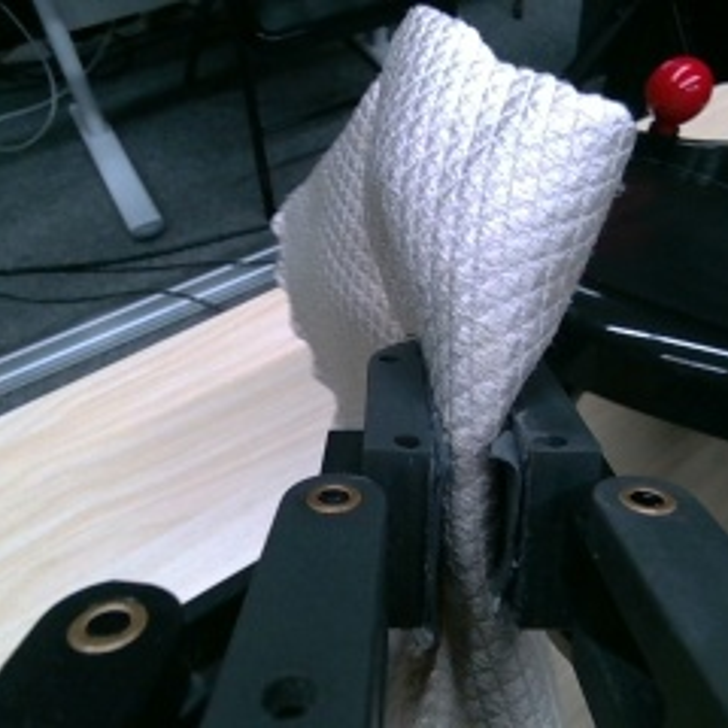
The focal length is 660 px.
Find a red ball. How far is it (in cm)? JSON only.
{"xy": [677, 89], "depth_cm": 32.2}
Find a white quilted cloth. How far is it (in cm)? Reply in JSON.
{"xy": [435, 225], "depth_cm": 9.0}
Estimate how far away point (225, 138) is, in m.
1.532
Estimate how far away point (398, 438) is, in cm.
8.1
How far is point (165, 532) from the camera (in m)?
0.337
